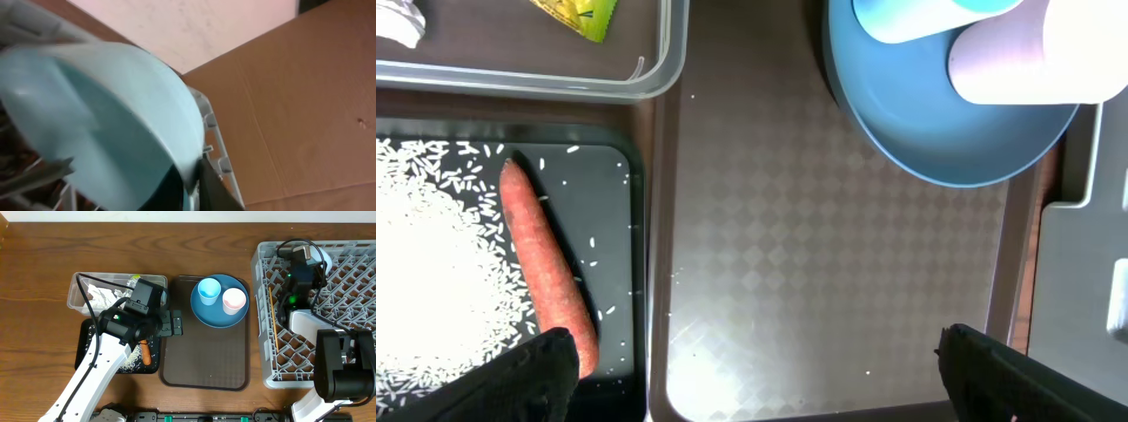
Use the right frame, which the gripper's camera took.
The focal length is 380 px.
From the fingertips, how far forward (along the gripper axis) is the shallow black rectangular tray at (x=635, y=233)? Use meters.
0.14 m

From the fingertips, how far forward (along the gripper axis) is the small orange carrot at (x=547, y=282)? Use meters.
0.10 m

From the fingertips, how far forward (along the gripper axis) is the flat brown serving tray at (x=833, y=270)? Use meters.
0.16 m

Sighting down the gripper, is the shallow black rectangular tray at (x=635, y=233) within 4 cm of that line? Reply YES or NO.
NO

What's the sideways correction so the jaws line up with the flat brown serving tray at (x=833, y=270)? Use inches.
2 in to the right

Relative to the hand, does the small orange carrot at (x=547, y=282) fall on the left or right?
left

